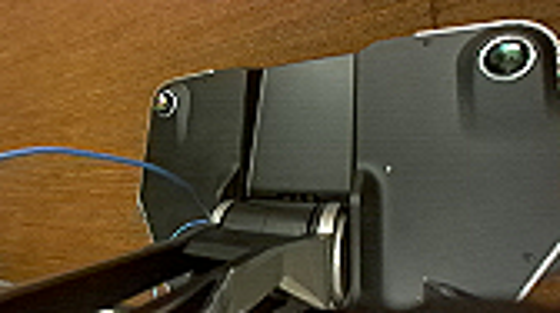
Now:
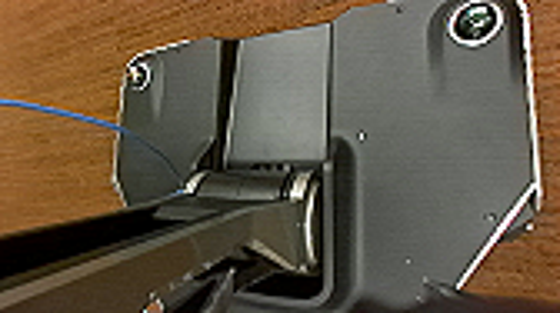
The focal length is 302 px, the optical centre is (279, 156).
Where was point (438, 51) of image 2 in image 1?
[468, 86]
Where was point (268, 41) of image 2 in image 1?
[291, 71]
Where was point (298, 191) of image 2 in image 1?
[325, 227]
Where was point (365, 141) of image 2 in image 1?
[391, 174]
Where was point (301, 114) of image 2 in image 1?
[325, 144]
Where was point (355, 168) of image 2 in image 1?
[381, 202]
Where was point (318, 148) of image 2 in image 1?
[342, 178]
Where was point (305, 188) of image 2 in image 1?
[331, 223]
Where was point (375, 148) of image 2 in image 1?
[401, 182]
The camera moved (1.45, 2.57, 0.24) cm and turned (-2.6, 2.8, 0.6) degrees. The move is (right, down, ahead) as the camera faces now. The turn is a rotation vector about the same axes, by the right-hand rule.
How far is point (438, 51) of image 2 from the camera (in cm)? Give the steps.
In image 1: (468, 86)
Lens distortion: small
Corrected for the turn = (468, 86) rotated by (2.6, -2.8, -0.6) degrees = (449, 72)
Shift in y = 72 − 51 = 21 px
Pixels from centre = 72 − 156 = -84 px
Depth = (focal length × move down − pixels from centre × move ahead) / shift = (302 × 2.57 − (-84) × 0.24) / 21 = (776.14 − (-20.16)) / 21 = 796.3 / 21 = 37.9 cm
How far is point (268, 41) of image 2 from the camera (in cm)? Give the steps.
In image 1: (291, 71)
Lens distortion: small
Corrected for the turn = (291, 71) rotated by (2.6, -2.8, -0.6) degrees = (275, 56)
Shift in y = 56 − 41 = 15 px
Pixels from centre = 56 − 156 = -100 px
Depth = (focal length × move down − pixels from centre × move ahead) / shift = (302 × 2.57 − (-100) × 0.24) / 15 = (776.14 − (-24)) / 15 = 800.14 / 15 = 53.3 cm
